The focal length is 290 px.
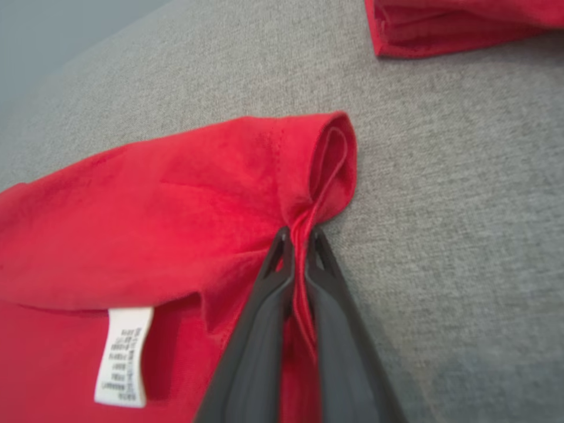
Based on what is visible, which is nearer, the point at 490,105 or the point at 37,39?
the point at 490,105

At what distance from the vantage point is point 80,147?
0.193 m

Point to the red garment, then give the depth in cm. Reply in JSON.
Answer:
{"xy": [148, 206], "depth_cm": 13.2}

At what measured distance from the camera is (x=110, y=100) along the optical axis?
0.206 m

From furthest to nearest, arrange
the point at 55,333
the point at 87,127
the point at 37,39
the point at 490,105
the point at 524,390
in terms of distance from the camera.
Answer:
the point at 37,39, the point at 87,127, the point at 55,333, the point at 490,105, the point at 524,390

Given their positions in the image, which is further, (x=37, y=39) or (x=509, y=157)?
(x=37, y=39)

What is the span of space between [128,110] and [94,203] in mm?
70

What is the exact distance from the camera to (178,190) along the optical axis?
0.413ft

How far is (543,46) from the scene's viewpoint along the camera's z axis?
0.095 metres

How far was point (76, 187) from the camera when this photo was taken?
0.522 feet

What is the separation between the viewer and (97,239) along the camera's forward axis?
0.459 feet

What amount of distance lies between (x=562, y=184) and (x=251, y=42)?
157 mm

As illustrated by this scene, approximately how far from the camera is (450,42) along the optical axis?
0.105m

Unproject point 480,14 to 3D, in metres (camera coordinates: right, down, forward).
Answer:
(0.066, -0.065, 0.091)

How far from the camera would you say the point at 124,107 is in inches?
7.52

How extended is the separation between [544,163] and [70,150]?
0.826 ft

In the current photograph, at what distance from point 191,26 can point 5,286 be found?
200 mm

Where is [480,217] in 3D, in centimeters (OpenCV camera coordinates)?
(5.9, 0.2, 8.4)
